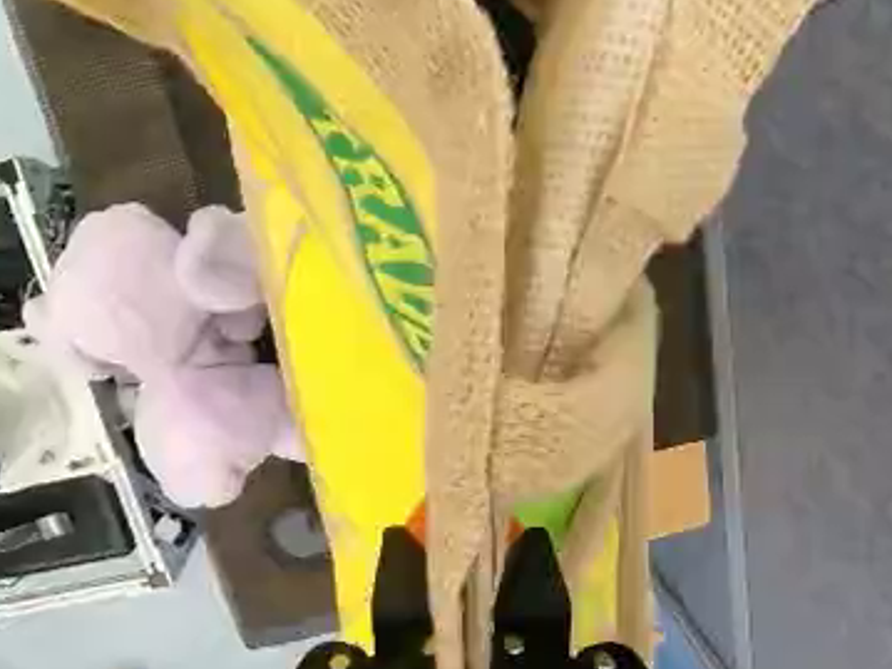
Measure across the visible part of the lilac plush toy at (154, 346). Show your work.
Physical size ≈ 25.9 cm
Endpoints: (120, 205), (193, 507)
Size in pixels = √((193 - 120)² + (507 - 205)²) = 311 px
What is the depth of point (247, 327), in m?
0.546
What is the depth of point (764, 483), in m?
0.654
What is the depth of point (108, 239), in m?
0.437
